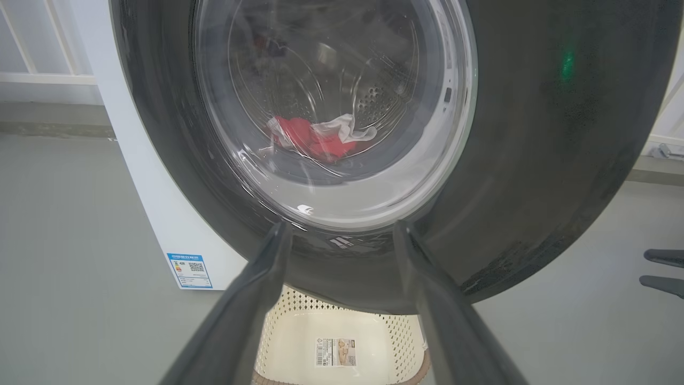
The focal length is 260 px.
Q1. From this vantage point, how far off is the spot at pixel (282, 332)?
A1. 20.5 inches.

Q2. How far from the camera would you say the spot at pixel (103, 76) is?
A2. 12.1 inches.

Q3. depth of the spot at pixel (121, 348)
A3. 17.5 inches.

